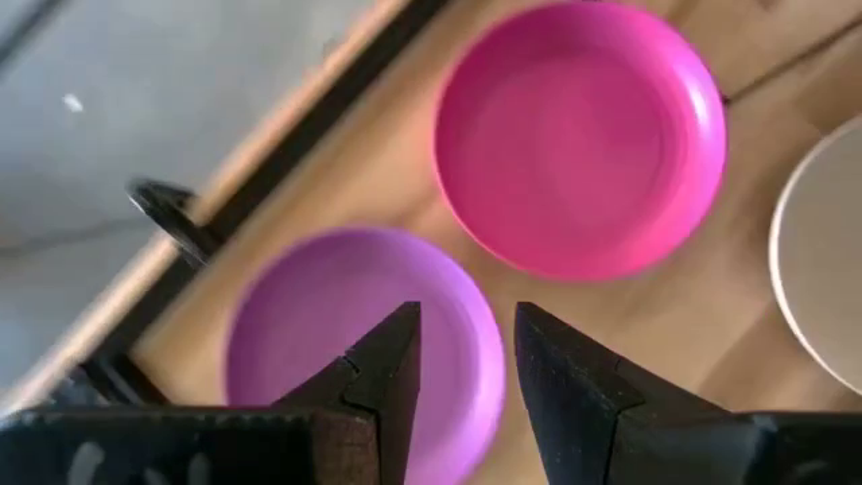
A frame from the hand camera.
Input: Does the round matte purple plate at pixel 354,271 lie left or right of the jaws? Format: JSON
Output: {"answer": "left"}
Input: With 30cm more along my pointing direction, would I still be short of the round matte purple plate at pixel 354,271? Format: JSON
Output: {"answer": false}
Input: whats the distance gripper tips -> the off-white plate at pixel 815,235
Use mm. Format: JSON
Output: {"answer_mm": 323}
